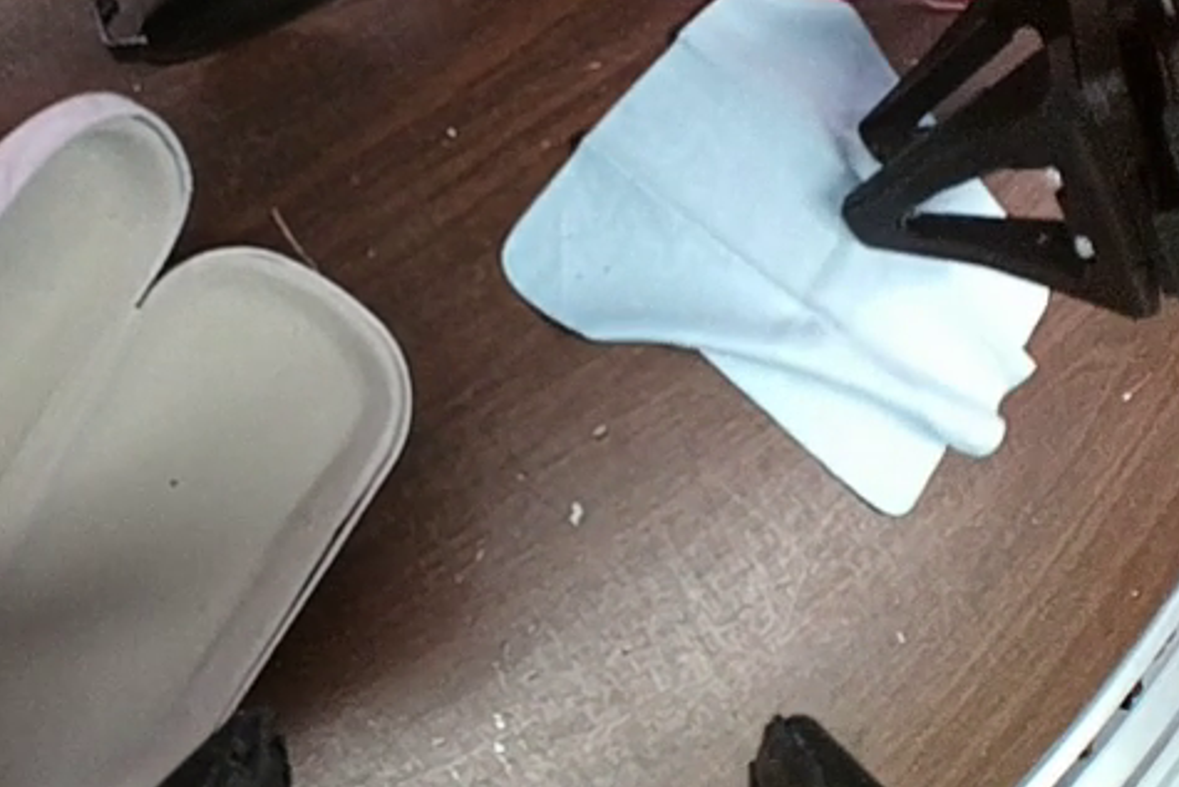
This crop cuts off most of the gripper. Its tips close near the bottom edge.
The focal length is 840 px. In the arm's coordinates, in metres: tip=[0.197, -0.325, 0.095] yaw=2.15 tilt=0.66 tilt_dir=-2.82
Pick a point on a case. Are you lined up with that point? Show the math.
Case: at (63, 485)
Spot straight below the gripper: (443, 650)
Offset right in the picture ≈ -0.085 m
Offset up in the picture ≈ 0.033 m
Picture right, in the arm's axes = (cos(yaw), sin(yaw)) = (cos(2.15), sin(2.15)) = (-0.547, 0.837)
Picture up, in the arm's axes = (-sin(yaw), cos(yaw)) = (-0.837, -0.547)
Move = offset right · picture right + offset up · picture up = -0.085 · (-0.547, 0.837) + 0.033 · (-0.837, -0.547) = (0.019, -0.089) m
Goal = tip + move = (0.197, -0.325) + (0.019, -0.089) = (0.216, -0.414) m
Length of the move = √(0.019² + (-0.089)²) = 0.091 m
Lined up (within 0.02 m)? 0.091 ≥ 0.02, so no
